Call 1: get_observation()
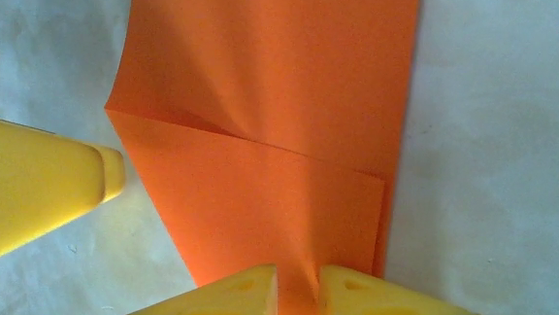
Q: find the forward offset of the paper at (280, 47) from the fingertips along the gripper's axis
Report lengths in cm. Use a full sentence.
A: In the pointing direction, the distance still to close between the jaws and the paper at (280, 47) is 2.8 centimeters.
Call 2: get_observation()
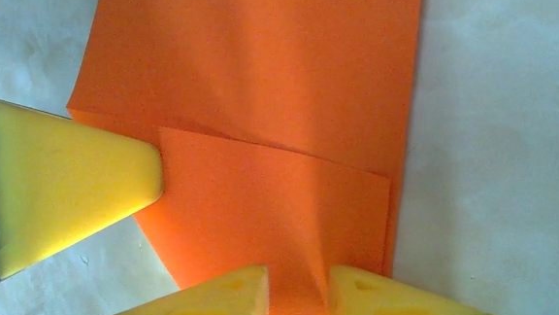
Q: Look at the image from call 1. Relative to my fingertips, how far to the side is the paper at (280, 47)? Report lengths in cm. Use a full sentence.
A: To be in line with the paper at (280, 47), the fingertips should slide 0.5 centimeters left.
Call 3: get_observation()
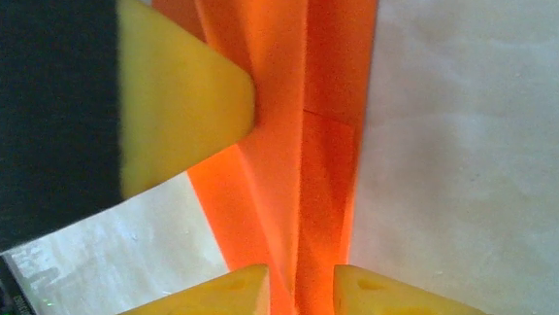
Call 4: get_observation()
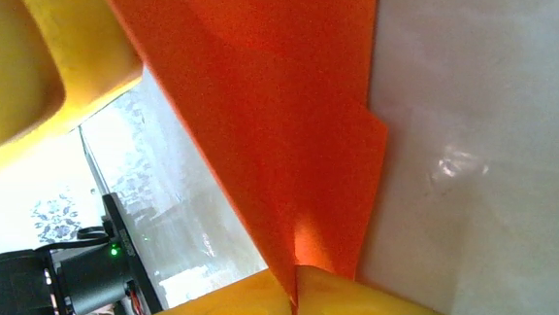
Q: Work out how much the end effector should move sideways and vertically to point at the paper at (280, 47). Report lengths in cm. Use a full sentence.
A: The sideways and vertical offset from the gripper's axis to the paper at (280, 47) is 0.4 centimeters left and 5.6 centimeters up.
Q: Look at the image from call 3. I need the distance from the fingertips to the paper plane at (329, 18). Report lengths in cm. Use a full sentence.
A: The separation between the fingertips and the paper plane at (329, 18) measures 6.4 centimeters.
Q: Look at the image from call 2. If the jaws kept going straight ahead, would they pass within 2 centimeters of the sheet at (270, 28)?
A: no
